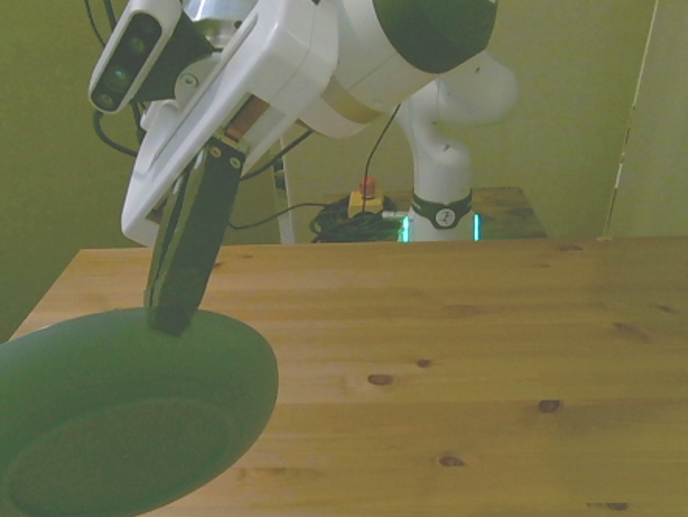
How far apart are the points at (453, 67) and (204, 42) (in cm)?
16.9
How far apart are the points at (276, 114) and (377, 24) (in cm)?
14.0
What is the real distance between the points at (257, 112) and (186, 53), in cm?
9.1
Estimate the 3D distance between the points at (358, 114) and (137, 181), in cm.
17.0
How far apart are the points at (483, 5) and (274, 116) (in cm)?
18.0
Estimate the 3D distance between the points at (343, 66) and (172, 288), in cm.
22.6
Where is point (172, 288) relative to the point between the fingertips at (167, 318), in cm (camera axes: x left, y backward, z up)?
-0.3, 0.3, 1.4
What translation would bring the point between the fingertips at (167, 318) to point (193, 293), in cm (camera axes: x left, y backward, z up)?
-1.2, -0.3, 1.2
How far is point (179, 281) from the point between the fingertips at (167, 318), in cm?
1.9
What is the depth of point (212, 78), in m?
0.351
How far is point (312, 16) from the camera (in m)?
0.286
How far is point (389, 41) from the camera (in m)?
0.403
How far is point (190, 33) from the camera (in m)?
0.351
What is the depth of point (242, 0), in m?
0.352
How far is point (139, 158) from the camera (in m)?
0.413
